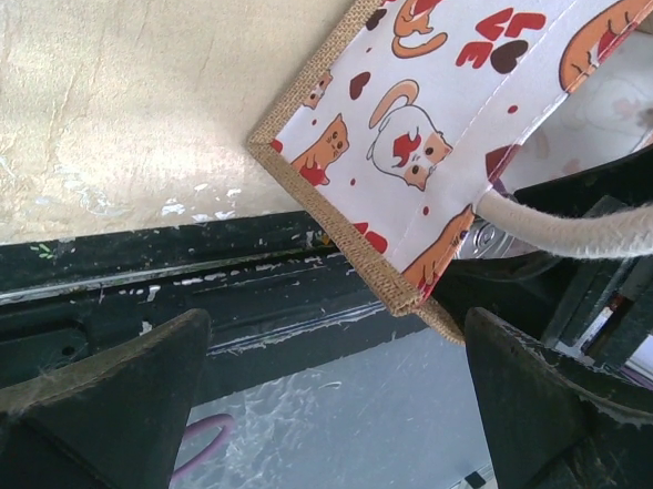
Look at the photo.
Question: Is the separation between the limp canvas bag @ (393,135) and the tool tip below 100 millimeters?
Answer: yes

